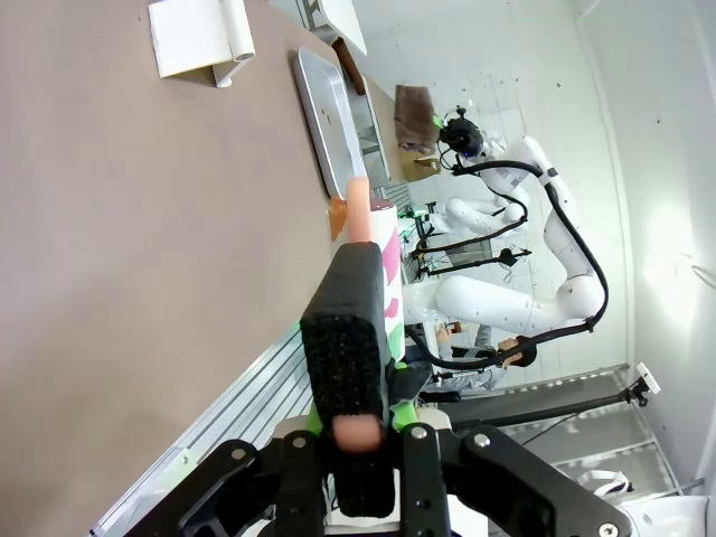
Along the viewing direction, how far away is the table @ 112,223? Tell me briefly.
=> The table @ 112,223 has a depth from the camera of 29.9 centimeters.
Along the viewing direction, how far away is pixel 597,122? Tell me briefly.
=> Pixel 597,122 has a depth from the camera of 335.6 centimeters.
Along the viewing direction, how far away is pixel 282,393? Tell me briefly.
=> Pixel 282,393 has a depth from the camera of 53.3 centimeters.
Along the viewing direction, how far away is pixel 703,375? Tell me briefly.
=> Pixel 703,375 has a depth from the camera of 224.6 centimeters.
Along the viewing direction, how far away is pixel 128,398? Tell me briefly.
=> Pixel 128,398 has a depth from the camera of 28.7 centimeters.
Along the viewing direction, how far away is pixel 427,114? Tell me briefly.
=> Pixel 427,114 has a depth from the camera of 85.6 centimeters.
